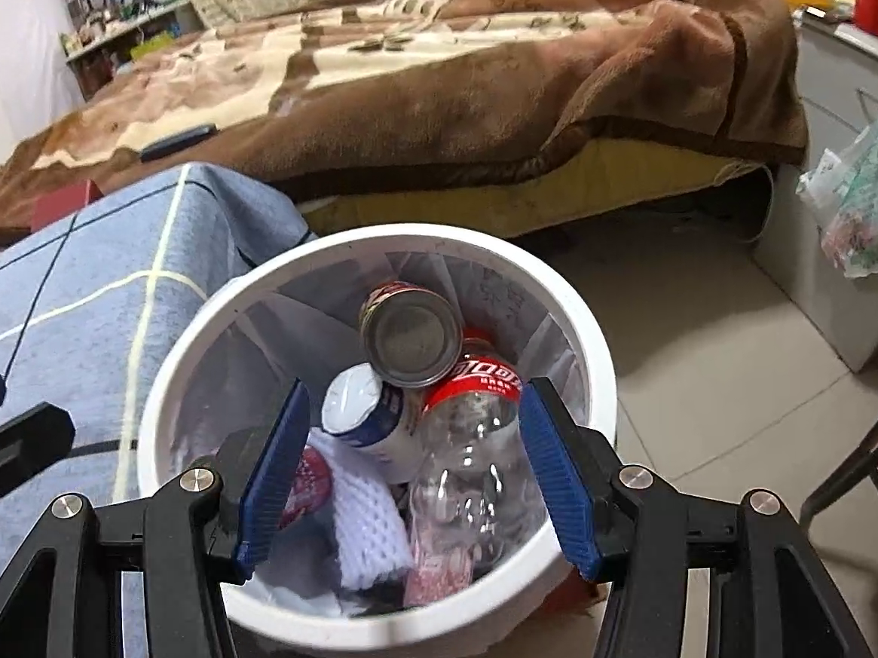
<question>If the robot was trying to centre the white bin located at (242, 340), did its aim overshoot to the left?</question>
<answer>no</answer>
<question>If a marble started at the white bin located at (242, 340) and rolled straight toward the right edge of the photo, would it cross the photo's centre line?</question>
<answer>yes</answer>
